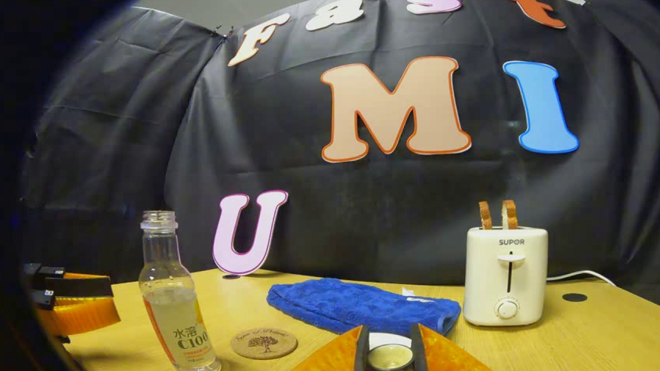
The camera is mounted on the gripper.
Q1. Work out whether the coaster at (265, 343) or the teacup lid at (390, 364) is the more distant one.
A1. the coaster

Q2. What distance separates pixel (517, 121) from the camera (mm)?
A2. 488 mm

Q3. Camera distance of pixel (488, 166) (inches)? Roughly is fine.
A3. 20 in

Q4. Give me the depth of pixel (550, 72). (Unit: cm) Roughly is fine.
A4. 44 cm

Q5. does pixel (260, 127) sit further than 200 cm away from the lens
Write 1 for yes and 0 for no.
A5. 0

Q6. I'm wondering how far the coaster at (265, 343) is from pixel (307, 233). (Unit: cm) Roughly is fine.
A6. 47 cm

